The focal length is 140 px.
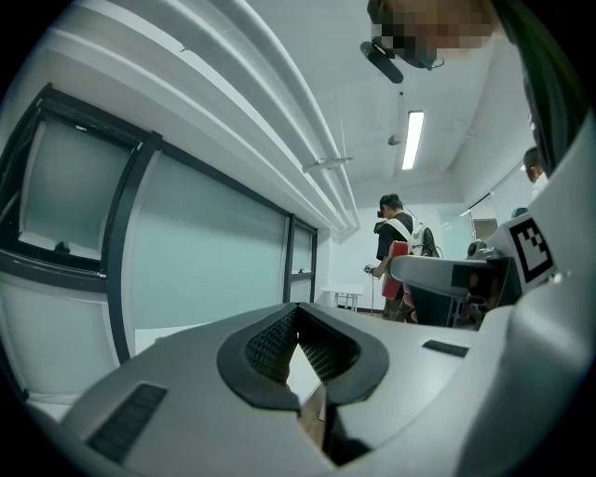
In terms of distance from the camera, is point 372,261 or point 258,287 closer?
point 258,287

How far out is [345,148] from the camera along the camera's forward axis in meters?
2.398

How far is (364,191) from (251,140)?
3.348 meters

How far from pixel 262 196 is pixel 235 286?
0.941 meters

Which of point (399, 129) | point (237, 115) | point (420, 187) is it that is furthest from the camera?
point (420, 187)

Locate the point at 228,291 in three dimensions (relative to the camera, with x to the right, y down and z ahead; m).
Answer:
(-0.608, 0.475, 1.115)

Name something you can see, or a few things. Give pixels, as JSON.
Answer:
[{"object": "person", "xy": [386, 238]}]

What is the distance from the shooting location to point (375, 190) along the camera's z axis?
3.323 metres

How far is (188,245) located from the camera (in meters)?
0.842

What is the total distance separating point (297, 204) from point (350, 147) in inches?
73.48

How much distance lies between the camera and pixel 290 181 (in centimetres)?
144.1

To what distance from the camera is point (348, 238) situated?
11.229 feet

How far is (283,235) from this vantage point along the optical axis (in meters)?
1.871

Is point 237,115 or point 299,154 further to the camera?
point 299,154

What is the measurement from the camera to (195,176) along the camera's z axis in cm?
86.2

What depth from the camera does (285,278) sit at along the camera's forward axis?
70.97 inches

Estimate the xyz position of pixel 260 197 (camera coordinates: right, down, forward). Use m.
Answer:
(-0.397, -0.410, 1.422)

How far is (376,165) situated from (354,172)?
56.2cm
